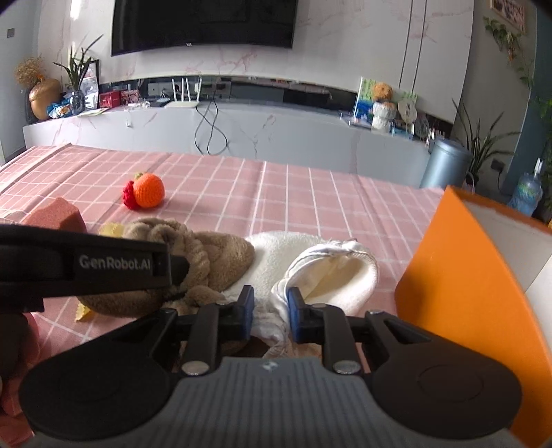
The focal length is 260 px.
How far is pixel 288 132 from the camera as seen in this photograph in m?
1.33

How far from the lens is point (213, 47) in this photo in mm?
1271

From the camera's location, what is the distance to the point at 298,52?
1.26 meters

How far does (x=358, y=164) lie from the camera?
1.39m

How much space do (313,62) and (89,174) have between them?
141.8cm

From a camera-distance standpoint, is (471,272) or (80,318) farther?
(80,318)

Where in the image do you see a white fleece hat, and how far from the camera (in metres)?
[328,272], 0.156 metres

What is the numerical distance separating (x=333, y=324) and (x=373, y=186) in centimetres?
37.9

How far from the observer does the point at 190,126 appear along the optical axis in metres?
1.34

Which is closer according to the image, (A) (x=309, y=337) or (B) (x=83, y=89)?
(A) (x=309, y=337)

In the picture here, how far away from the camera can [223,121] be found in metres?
1.32

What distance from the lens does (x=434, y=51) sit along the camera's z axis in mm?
1090

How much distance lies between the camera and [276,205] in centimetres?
33.3

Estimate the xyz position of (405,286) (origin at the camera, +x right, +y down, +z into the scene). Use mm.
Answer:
(118, 48, 203)

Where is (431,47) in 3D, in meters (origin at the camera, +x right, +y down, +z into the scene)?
(1.013, -1.172, 1.079)

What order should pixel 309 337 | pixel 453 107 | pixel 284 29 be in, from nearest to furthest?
pixel 309 337
pixel 284 29
pixel 453 107

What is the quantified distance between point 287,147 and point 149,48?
3.634ft

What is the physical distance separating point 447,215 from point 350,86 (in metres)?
1.53
